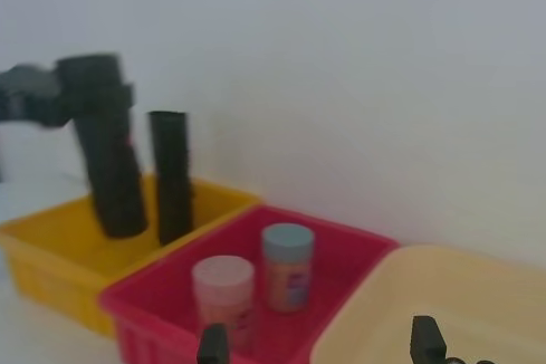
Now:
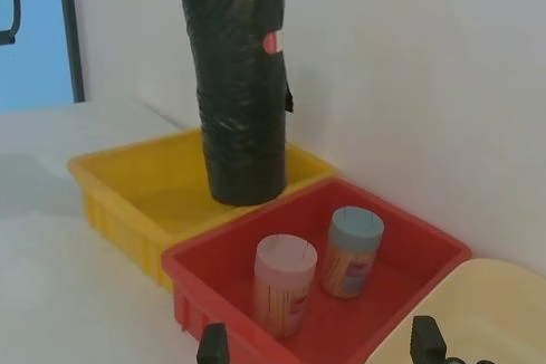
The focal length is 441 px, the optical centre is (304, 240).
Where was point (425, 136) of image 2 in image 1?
[334, 149]
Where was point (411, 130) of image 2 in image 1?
[320, 146]
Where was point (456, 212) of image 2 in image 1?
[375, 212]
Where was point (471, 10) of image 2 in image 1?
[347, 33]
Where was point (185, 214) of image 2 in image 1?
[120, 266]
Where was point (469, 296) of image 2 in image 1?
[403, 284]
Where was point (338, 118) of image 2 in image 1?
[253, 150]
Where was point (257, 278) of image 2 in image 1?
[199, 300]
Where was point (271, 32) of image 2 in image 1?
moved
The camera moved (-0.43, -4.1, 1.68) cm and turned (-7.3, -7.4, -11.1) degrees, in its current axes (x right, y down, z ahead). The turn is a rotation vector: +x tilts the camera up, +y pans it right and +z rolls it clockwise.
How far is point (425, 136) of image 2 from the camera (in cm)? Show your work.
Match in image 1: (334, 149)
Lens distortion: small
Corrected for the turn = (334, 149) rotated by (7.3, 7.4, 11.1) degrees = (418, 100)
Parallax in y = 100 - 136 = -36 px
Pixels from centre = 100 - 240 = -140 px
Depth = (focal length * move down - pixels from centre * move ahead) / parallax = (441 * (-4.1) - (-140) * 1.68) / (-36) = (-1808.1 - (-235.2)) / (-36) = -1572.9 / (-36) = 43.7 cm
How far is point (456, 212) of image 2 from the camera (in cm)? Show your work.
Match in image 1: (375, 212)
Lens distortion: small
Corrected for the turn = (375, 212) rotated by (7.3, 7.4, 11.1) degrees = (446, 174)
Parallax in y = 174 - 212 = -38 px
Pixels from centre = 174 - 240 = -66 px
Depth = (focal length * move down - pixels from centre * move ahead) / parallax = (441 * (-4.1) - (-66) * 1.68) / (-38) = (-1808.1 - (-110.88)) / (-38) = -1697.22 / (-38) = 44.7 cm
